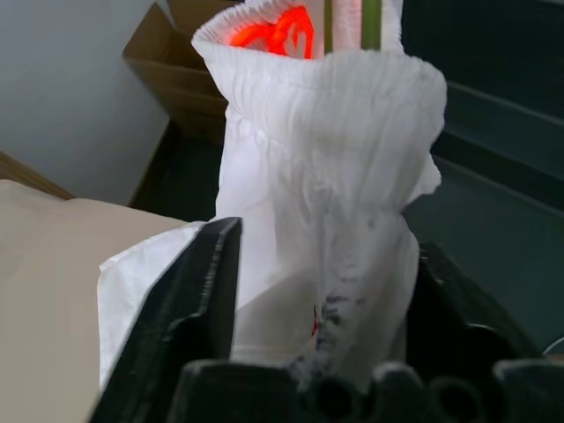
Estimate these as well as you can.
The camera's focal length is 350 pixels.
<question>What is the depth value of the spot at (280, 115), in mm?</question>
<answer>Its depth is about 88 mm.</answer>
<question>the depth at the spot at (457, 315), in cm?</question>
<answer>The depth is 6.2 cm.</answer>
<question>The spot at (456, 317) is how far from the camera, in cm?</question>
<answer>Roughly 6.2 cm from the viewpoint.</answer>
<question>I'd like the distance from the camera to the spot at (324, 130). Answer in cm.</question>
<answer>Maybe 7.0 cm.</answer>
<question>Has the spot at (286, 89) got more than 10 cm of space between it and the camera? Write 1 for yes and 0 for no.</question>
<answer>0</answer>
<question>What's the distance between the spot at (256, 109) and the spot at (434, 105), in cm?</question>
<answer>Somewhere around 5.3 cm.</answer>
